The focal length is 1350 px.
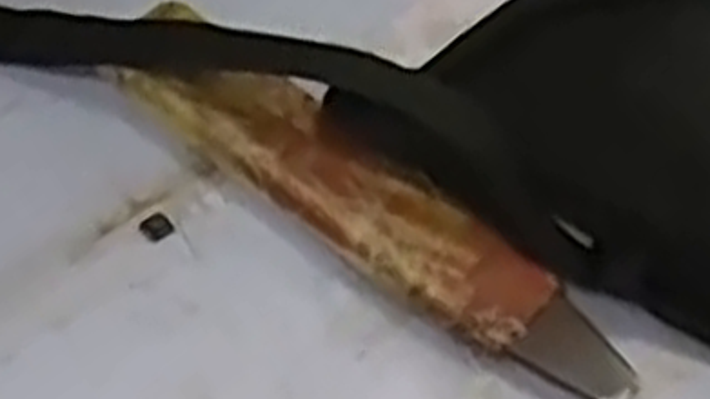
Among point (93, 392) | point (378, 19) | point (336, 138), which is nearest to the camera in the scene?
point (93, 392)

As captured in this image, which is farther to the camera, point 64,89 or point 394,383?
point 64,89

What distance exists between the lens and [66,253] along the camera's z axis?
390 mm

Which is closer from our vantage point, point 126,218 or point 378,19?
point 126,218

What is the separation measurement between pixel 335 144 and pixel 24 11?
0.118 meters

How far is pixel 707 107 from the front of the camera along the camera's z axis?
383 millimetres

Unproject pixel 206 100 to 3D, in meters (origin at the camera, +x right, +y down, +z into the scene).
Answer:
(-0.045, -0.030, 0.408)

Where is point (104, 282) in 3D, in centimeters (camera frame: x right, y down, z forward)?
(-7.2, 2.4, 38.5)

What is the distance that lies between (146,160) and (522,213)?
115 mm

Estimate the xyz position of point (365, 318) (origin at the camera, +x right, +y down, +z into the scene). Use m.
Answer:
(0.003, 0.034, 0.387)

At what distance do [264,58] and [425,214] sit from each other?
6.8 centimetres

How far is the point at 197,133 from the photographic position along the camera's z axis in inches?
16.01

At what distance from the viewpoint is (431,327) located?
1.257 ft

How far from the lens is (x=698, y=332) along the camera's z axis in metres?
0.388

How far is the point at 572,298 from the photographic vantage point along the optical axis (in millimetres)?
391

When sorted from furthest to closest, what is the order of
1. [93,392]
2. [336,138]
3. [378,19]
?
[378,19] > [336,138] > [93,392]

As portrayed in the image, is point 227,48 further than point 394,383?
Yes

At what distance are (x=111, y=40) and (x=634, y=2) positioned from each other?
16.1 cm

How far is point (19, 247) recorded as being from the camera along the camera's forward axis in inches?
15.33

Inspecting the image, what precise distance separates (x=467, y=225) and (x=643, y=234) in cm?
4.9

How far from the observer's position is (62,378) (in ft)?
1.197

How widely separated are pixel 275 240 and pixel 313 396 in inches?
2.06

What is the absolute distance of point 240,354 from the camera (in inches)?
14.79
